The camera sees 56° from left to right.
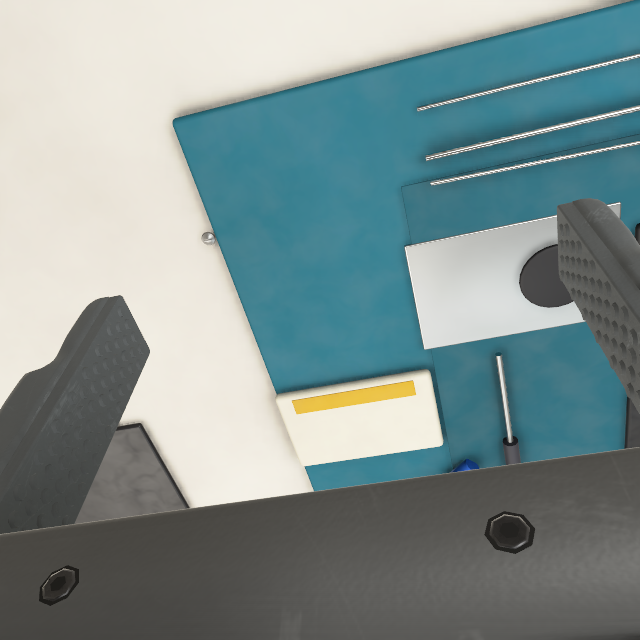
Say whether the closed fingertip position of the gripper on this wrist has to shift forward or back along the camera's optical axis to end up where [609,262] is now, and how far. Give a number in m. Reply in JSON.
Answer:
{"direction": "back", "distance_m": 0.039}

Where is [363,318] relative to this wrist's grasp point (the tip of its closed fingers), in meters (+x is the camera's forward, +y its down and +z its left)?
(0.475, 0.008, -0.042)

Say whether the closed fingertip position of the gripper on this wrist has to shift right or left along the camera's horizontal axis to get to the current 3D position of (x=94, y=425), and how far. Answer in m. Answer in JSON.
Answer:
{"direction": "left", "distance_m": 0.054}

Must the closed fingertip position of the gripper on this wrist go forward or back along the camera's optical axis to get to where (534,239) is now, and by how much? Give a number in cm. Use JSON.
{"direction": "forward", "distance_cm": 41.2}

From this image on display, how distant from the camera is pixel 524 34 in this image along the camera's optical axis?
47.0 centimetres

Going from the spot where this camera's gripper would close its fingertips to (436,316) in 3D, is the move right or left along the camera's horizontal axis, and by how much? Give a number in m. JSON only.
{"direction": "right", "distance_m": 0.117}

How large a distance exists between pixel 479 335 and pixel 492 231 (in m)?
0.122

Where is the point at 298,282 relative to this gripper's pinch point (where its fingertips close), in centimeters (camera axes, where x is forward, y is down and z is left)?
(45.2, -2.9, 2.6)

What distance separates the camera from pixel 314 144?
0.525 meters

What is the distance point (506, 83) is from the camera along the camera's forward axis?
0.491 m

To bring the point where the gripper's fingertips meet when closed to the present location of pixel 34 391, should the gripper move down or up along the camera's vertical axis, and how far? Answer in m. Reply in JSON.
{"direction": "down", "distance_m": 0.024}

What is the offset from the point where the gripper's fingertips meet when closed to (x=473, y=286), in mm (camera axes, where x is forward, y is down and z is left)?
(443, -24, -150)

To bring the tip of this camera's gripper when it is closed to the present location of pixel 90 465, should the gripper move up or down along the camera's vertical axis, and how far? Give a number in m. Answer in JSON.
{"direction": "down", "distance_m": 0.041}

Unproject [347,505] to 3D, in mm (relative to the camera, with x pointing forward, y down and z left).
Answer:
(67, 21, -3)

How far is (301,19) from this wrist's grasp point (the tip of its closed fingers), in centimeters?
40.1

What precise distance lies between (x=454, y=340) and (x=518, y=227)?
140mm

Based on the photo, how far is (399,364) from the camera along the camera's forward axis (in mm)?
662

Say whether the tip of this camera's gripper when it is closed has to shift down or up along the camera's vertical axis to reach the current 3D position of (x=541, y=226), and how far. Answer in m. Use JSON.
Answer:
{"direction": "up", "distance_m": 0.078}

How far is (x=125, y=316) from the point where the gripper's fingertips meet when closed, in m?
0.056

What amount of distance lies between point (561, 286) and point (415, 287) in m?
0.142
